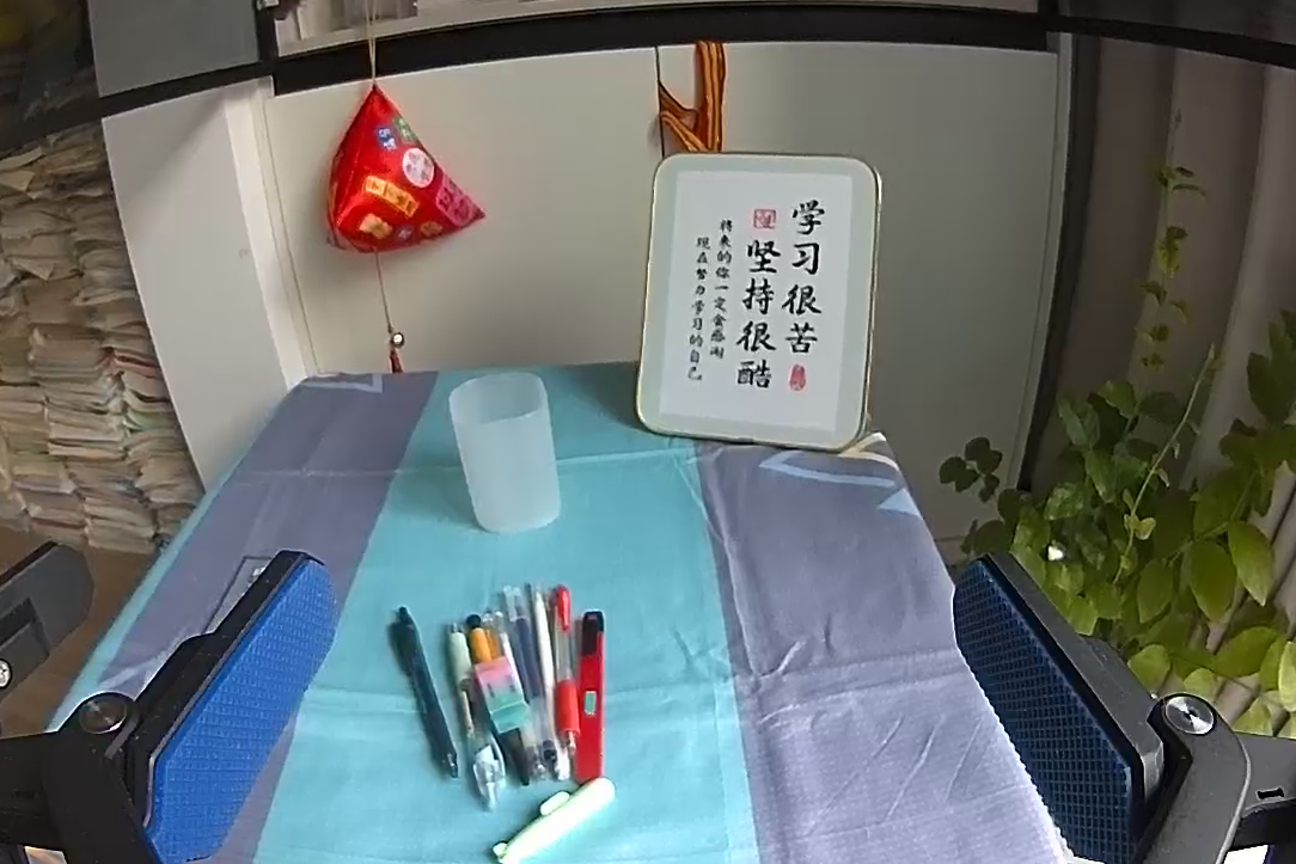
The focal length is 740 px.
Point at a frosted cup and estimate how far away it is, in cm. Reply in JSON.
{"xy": [503, 429], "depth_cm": 48.4}
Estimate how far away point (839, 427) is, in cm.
58.2
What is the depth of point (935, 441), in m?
1.044
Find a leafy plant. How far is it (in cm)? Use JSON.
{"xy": [1154, 558], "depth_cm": 56.0}
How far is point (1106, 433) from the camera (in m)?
0.584
